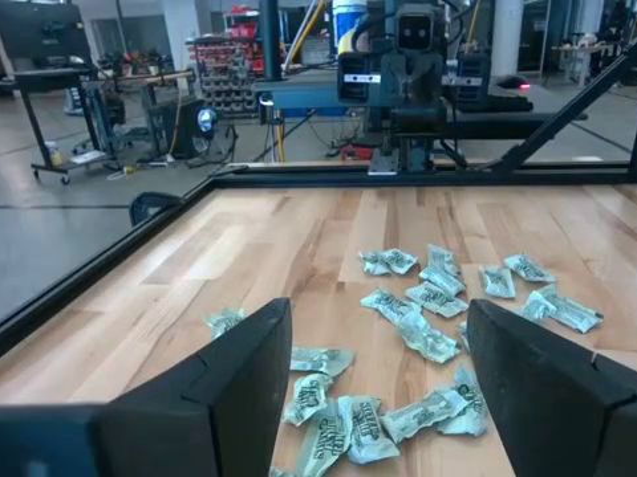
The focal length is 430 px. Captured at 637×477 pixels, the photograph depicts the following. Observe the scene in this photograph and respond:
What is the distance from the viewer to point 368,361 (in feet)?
1.009

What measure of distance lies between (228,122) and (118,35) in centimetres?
123.1

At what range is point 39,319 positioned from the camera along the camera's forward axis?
36.5cm

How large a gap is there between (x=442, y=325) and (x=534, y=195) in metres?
0.333

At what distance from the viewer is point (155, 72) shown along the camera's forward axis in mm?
3641

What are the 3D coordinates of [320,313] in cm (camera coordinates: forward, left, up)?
(36.4, -0.2, -6.3)

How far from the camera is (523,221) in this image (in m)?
0.505

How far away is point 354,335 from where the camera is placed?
334 mm

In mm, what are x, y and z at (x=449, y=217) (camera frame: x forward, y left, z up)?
(525, -162, 25)

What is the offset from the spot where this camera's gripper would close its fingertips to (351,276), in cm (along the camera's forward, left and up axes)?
(30.6, -1.6, -1.6)

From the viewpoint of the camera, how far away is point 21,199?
2758 millimetres

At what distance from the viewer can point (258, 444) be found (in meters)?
0.078

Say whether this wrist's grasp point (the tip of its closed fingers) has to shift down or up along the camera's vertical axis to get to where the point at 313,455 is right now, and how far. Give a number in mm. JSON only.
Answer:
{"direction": "down", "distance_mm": 94}

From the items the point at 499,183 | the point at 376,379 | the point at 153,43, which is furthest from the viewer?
the point at 153,43

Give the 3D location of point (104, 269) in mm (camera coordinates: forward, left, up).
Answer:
(438, 212, -31)

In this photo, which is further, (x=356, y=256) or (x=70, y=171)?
(x=70, y=171)

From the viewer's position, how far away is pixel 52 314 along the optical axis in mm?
377

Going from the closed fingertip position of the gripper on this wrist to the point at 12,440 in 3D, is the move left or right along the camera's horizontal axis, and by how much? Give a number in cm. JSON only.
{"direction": "left", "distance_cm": 4.1}

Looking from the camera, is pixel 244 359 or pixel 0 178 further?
pixel 0 178

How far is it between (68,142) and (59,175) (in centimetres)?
73.5

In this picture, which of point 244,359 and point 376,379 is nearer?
point 244,359

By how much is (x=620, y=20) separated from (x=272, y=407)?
4.459 meters

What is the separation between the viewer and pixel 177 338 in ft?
1.122

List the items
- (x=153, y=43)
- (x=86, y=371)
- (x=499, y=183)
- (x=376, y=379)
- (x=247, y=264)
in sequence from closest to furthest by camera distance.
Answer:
(x=376, y=379) → (x=86, y=371) → (x=247, y=264) → (x=499, y=183) → (x=153, y=43)

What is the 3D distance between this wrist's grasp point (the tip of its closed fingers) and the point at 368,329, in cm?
23.9

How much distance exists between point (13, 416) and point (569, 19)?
14.336 feet

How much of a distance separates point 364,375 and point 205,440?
0.828 ft
